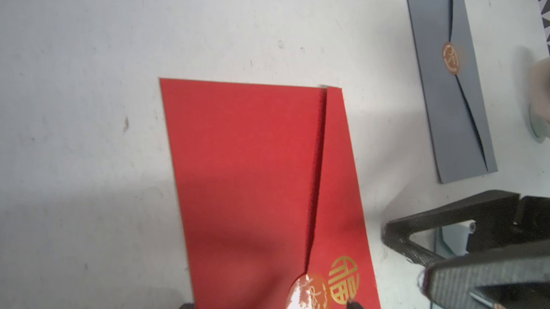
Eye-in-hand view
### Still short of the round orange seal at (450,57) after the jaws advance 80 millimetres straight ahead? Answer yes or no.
Yes.

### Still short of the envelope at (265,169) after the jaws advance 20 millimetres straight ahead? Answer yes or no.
Yes.

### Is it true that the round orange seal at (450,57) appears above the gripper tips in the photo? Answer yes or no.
Yes.

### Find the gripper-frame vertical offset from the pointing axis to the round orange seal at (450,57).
Up 85 millimetres.

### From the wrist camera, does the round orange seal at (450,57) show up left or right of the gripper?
right

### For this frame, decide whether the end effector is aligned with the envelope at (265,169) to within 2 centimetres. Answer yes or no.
No.

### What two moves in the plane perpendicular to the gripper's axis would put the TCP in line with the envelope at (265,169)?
Right 4 millimetres and up 35 millimetres.

